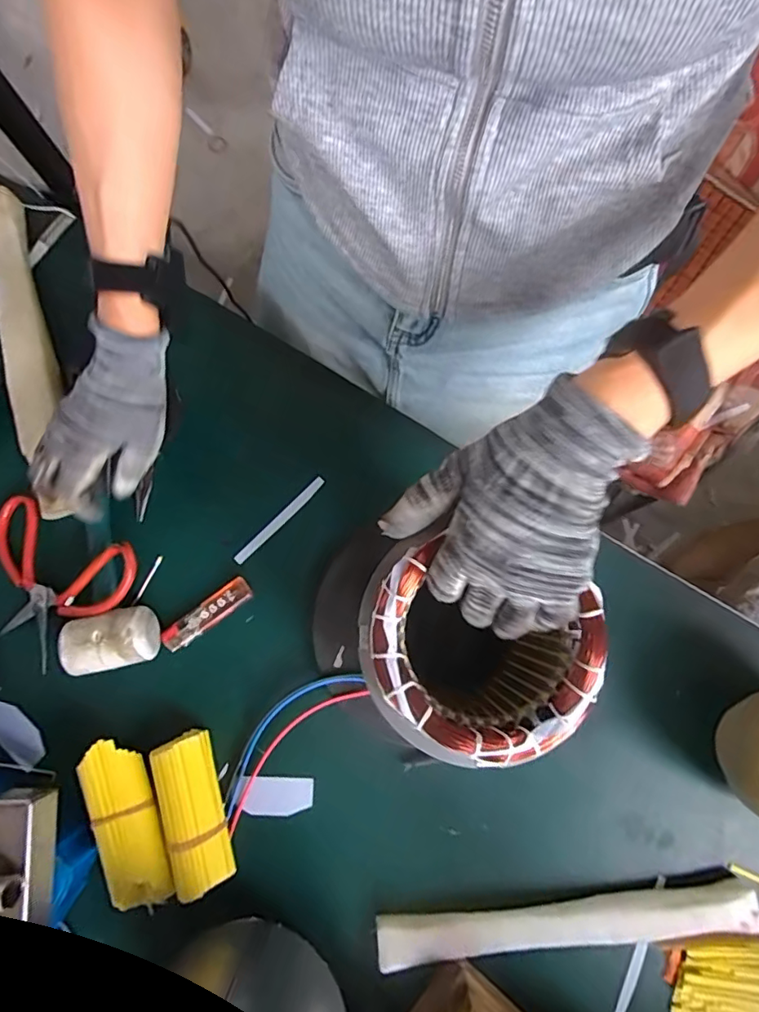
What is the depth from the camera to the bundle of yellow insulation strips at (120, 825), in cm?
42.8
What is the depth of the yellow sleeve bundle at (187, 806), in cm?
43.1
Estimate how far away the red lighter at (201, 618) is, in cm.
47.1
